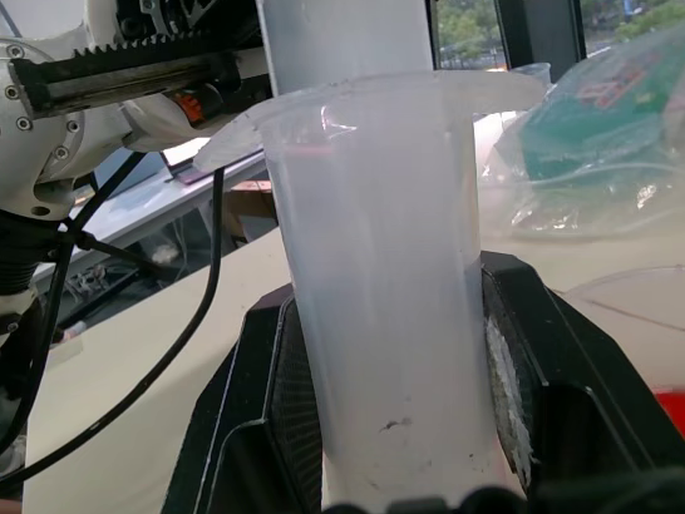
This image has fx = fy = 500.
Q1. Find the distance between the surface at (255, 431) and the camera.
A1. 6.1 cm.

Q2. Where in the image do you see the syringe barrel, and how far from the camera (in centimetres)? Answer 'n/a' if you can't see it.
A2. (377, 277), 7.5 cm

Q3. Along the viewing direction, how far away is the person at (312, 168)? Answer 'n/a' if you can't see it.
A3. n/a

